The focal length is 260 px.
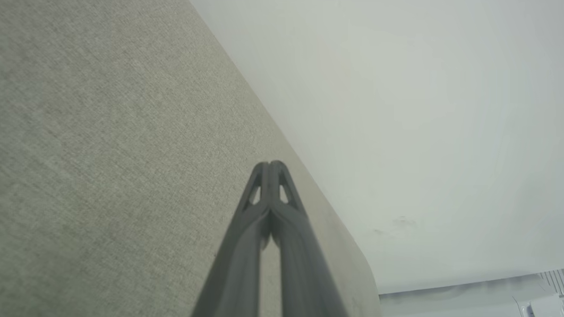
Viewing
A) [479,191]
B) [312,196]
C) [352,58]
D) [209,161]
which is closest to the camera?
[209,161]

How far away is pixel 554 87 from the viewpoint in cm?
54.8

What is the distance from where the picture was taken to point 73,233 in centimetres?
13.6

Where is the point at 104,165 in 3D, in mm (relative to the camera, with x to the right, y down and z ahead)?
(-111, 4, 161)

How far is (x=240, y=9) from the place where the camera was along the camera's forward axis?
502mm

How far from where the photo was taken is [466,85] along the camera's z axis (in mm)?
563

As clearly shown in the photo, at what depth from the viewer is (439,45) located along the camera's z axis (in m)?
0.51

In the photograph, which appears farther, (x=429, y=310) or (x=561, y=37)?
(x=429, y=310)

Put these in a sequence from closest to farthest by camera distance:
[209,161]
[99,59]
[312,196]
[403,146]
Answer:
1. [99,59]
2. [209,161]
3. [312,196]
4. [403,146]

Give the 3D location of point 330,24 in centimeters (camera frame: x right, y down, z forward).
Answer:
(9.6, -26.6, 50.6)

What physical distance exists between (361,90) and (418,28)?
162 millimetres

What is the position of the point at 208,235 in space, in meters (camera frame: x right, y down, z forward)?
(-0.060, 0.063, 0.217)

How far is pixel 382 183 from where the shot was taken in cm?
77.9

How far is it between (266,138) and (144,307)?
0.26 metres

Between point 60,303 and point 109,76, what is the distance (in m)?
0.14

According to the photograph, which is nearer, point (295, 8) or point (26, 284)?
point (26, 284)

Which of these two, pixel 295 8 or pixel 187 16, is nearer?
pixel 187 16

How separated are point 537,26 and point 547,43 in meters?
0.05

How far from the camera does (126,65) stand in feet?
0.65

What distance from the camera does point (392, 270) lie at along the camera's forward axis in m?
1.10

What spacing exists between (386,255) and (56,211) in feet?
3.61

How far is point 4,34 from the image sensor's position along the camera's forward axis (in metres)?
0.13

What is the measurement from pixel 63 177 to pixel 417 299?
1.40 metres
